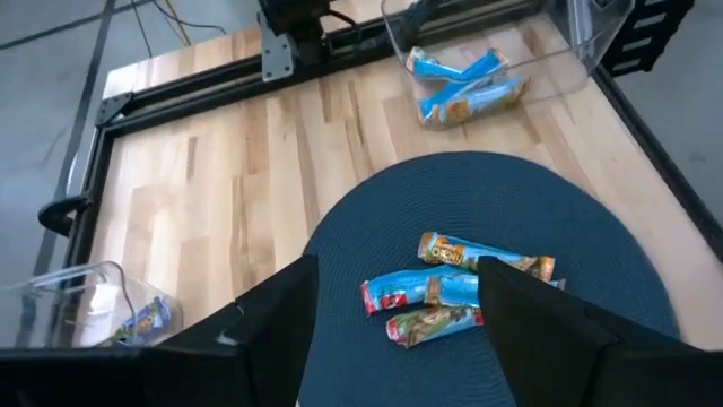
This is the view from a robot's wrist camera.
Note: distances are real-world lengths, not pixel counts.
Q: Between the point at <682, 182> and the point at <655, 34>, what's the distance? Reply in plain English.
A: Measured point to point, the point at <682, 182> and the point at <655, 34> are 364 millimetres apart.
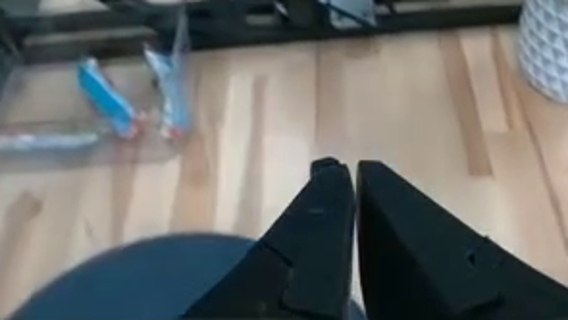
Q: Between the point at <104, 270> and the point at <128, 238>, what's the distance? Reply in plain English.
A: Measured point to point, the point at <104, 270> and the point at <128, 238> are 37 millimetres apart.
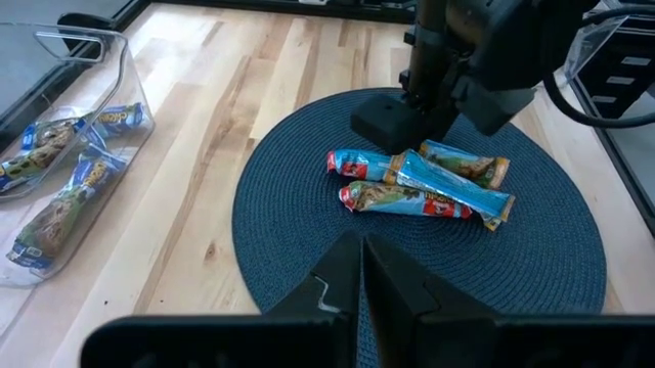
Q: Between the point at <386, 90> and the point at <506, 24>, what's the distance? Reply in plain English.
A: Measured point to point, the point at <386, 90> and the point at <506, 24> are 289 millimetres apart.
